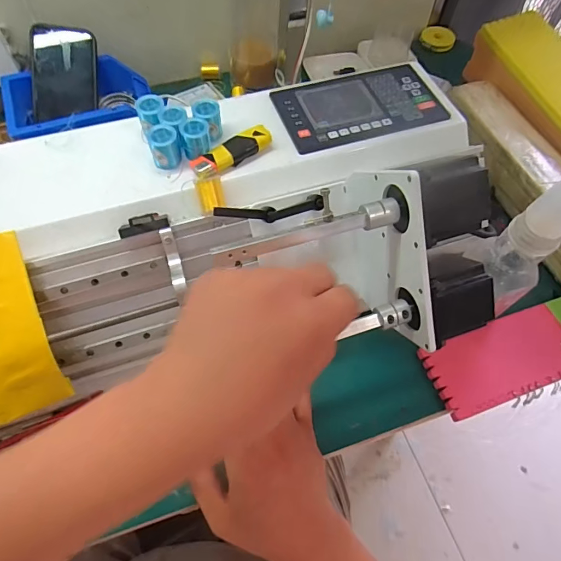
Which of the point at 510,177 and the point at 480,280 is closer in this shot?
the point at 480,280

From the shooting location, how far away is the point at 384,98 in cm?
42.8

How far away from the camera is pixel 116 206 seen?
13.79 inches

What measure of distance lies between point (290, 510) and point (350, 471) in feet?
2.525

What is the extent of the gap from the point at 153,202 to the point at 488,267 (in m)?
0.306

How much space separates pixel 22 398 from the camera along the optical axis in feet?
1.034

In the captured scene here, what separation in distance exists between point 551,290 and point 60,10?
69.7cm

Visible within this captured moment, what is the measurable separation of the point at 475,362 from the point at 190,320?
1.024 ft

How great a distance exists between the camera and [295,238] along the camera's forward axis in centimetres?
28.4

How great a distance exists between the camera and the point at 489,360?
1.358 ft

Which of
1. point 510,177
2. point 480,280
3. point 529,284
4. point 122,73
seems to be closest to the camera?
point 480,280

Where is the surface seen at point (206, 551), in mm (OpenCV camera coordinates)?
(-86, 317, 473)

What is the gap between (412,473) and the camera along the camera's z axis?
0.991m

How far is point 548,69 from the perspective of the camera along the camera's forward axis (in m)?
0.523

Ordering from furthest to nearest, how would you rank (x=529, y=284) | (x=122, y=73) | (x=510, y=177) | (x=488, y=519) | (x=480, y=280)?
(x=488, y=519) → (x=122, y=73) → (x=510, y=177) → (x=529, y=284) → (x=480, y=280)

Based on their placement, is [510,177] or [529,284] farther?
[510,177]

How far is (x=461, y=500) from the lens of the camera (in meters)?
0.956

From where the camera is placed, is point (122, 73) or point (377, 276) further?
point (122, 73)

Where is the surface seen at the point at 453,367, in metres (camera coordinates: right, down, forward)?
(0.175, 0.088, 0.410)

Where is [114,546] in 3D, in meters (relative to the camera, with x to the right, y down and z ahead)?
(-0.208, 0.334, 0.509)

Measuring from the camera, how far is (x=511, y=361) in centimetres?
41.6

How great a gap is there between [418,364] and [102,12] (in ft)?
1.953

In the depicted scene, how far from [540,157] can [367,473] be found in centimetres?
82.4
